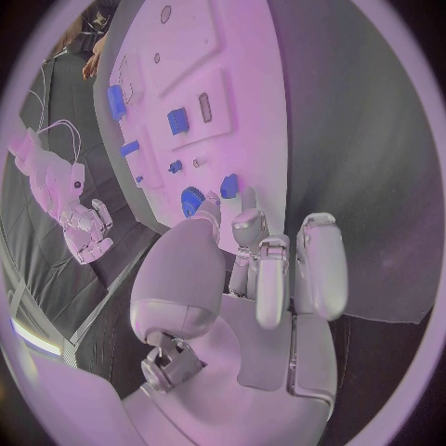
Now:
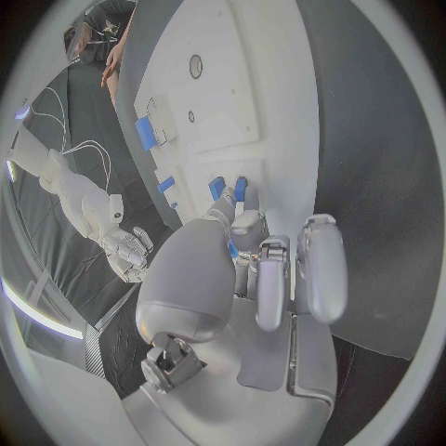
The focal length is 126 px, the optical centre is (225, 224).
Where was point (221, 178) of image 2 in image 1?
[182, 109]
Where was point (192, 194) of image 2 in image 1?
[157, 157]
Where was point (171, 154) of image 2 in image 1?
[138, 116]
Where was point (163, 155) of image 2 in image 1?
[130, 123]
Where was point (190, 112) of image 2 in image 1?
[157, 54]
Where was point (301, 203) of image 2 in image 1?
[270, 103]
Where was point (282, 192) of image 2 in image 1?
[247, 99]
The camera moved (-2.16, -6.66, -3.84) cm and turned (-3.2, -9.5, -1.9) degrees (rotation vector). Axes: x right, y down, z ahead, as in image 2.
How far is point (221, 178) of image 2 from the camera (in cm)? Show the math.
In image 1: (182, 109)
Lens distortion: too large to triangulate
Depth by eye ≈ 15.6 cm
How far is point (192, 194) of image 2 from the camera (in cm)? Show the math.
In image 1: (157, 157)
Lens distortion: too large to triangulate
Depth by eye ≈ 25.7 cm
